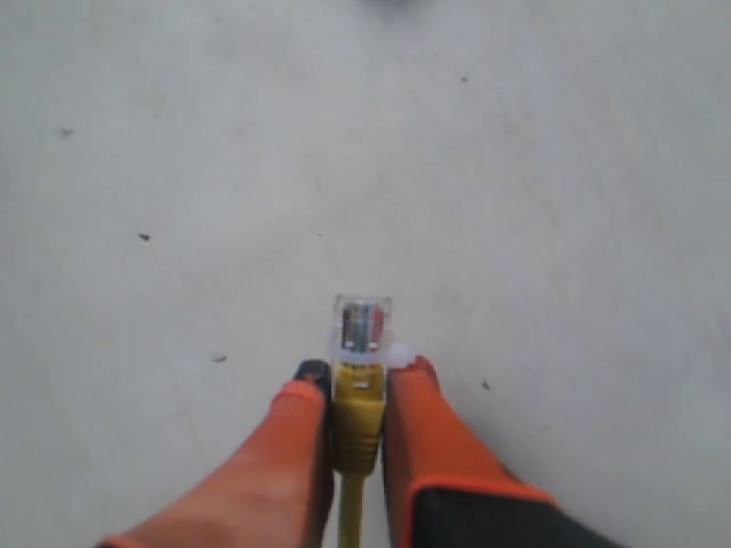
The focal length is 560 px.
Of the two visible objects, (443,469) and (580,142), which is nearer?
(443,469)

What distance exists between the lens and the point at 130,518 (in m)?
0.18

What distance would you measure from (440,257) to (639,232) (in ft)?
0.17

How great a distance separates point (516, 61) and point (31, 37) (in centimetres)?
14.3

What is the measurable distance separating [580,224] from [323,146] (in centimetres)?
7.2

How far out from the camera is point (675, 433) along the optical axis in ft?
0.48

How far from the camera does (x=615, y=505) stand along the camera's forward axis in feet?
0.50

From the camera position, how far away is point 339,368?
0.11 meters

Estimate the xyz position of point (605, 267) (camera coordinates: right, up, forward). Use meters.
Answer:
(0.063, -0.005, 0.148)

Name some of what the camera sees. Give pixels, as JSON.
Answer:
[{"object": "yellow ethernet cable", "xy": [356, 432]}]

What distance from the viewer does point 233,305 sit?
0.17 m

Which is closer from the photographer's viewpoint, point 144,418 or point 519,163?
point 519,163

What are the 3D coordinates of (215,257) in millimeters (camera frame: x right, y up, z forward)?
(-44, -2, 166)

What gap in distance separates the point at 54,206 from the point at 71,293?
0.03m

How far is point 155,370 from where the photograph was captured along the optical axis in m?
0.17

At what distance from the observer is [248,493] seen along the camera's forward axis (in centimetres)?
7.0

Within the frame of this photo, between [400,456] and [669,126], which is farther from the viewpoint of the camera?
[669,126]

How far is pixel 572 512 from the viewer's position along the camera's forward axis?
0.15 meters
